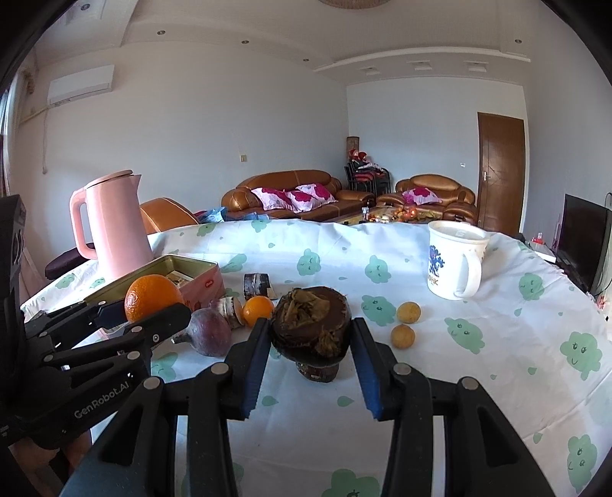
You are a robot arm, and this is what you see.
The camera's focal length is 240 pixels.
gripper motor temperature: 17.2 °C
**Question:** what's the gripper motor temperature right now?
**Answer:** 17.2 °c

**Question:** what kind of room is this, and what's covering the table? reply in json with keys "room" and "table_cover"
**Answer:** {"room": "living room", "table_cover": "white tablecloth with green cartoon shapes"}

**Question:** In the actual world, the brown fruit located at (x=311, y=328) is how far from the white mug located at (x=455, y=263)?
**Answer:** Roughly 25.7 cm

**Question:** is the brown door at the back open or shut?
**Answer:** it looks shut

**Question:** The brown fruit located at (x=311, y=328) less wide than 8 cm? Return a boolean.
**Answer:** True

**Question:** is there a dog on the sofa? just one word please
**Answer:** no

